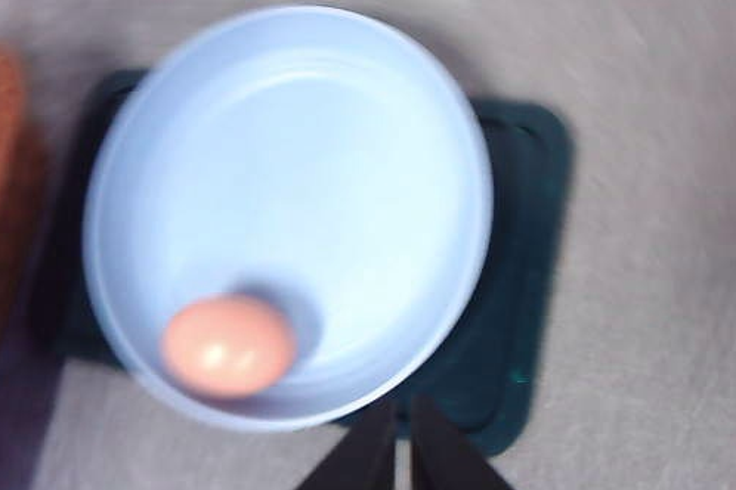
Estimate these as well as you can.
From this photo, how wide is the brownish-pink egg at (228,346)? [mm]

Probably around 58 millimetres.

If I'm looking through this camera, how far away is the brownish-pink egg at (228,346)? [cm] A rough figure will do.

Roughly 29 centimetres.

